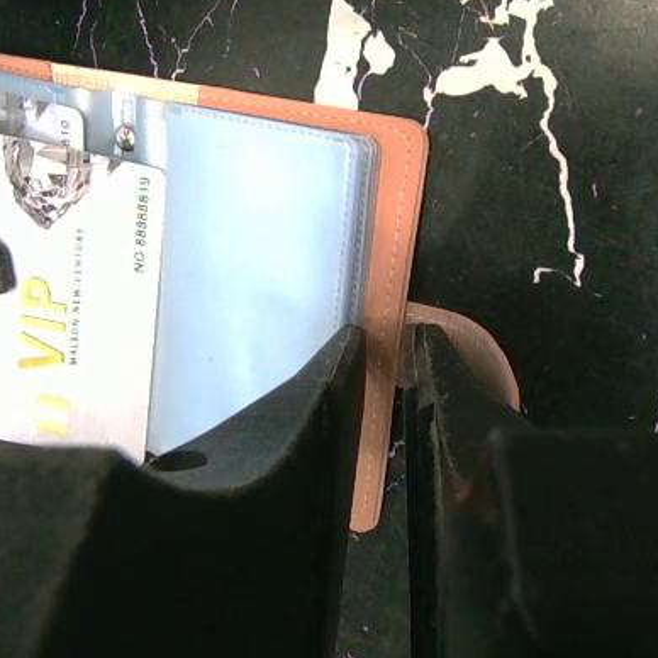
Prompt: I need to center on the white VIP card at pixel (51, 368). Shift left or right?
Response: left

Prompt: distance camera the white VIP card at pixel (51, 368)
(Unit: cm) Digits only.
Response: 18.1

